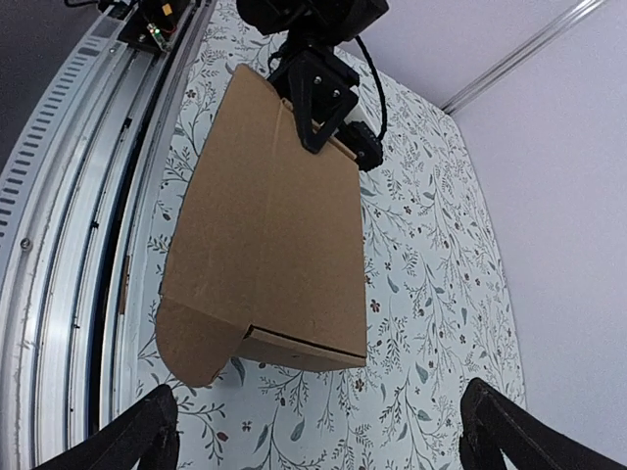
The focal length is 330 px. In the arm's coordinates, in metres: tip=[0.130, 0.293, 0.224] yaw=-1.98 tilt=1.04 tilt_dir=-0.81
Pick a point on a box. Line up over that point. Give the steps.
Box: at (274, 225)
Going straight down, the gripper lands at: (183, 394)
Gap right in the image ≈ 0.012 m
Gap up in the image ≈ 0.096 m
Image right, in the arm's axes = (cos(yaw), sin(yaw)) = (cos(-1.98), sin(-1.98)) = (-0.398, -0.917)
Image up, in the arm's axes = (-sin(yaw), cos(yaw)) = (0.917, -0.398)
Move = gap right × image right + gap up × image up = 0.012 × (-0.398, -0.917) + 0.096 × (0.917, -0.398) = (0.083, -0.049) m
Target = tip + move = (0.130, 0.293) + (0.083, -0.049) = (0.213, 0.244) m
Length of the move = √(0.083² + (-0.049)²) = 0.096 m
Lined up before moving (within 0.02 m)? 0.096 ≥ 0.02, so no
